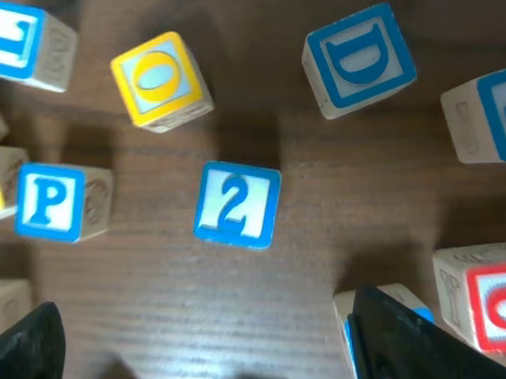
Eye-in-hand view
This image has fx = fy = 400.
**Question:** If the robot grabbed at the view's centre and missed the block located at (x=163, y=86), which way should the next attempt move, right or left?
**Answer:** left

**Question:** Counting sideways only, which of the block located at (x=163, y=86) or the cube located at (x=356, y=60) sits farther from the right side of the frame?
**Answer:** the block

